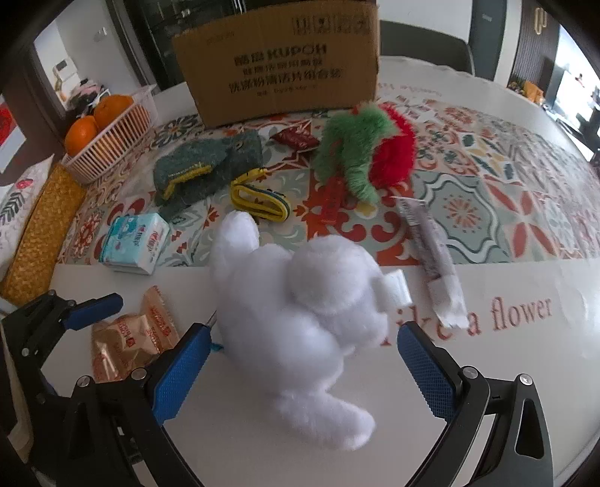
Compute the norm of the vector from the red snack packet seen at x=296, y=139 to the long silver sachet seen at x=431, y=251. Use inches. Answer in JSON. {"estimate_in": 6.3}
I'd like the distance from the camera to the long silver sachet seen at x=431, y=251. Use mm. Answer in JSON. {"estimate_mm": 143}
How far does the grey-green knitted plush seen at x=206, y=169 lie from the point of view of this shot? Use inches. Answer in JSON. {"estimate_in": 7.3}
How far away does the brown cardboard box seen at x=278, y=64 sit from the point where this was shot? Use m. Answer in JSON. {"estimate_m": 0.190}
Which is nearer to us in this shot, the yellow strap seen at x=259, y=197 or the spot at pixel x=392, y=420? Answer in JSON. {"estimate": "spot at pixel x=392, y=420"}
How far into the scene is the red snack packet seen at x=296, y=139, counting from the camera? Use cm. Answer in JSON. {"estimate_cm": 20.6}
